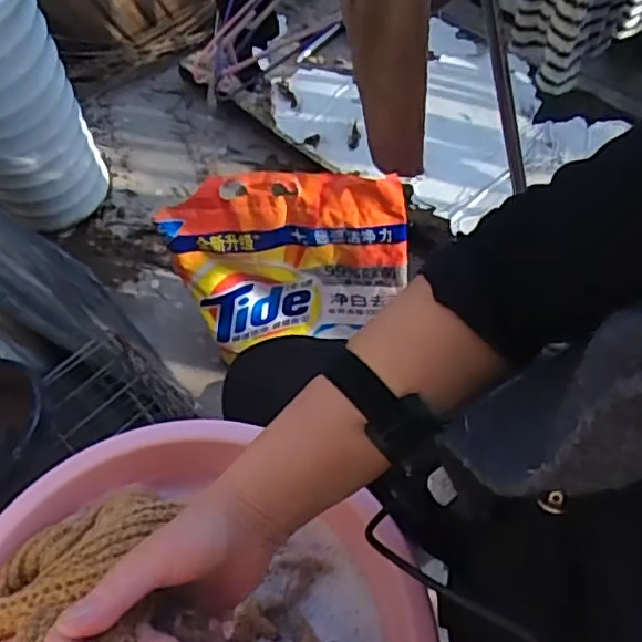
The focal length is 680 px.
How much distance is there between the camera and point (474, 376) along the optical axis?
0.385 m

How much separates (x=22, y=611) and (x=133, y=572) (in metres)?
0.146

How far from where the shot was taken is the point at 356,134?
1.342 metres

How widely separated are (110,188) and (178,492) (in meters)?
0.951

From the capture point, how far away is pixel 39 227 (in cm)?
134.0

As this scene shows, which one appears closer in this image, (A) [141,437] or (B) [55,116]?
(A) [141,437]

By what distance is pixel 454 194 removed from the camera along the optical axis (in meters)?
1.283

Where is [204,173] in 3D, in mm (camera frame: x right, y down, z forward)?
(-234, -293, 1401)

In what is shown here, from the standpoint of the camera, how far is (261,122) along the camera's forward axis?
1439 mm

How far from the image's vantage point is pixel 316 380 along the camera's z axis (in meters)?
0.408

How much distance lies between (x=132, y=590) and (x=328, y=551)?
0.253 meters

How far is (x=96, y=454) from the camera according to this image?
0.537 m

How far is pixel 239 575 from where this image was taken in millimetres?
392

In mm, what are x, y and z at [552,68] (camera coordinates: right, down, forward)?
(241, -260, 719)

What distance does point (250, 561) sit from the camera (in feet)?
1.287

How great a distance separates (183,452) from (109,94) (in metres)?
1.189

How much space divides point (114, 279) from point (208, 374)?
27.7 cm

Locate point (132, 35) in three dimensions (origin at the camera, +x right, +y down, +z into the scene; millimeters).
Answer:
(-403, -605, 1509)

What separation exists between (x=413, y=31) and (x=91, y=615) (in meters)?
0.784
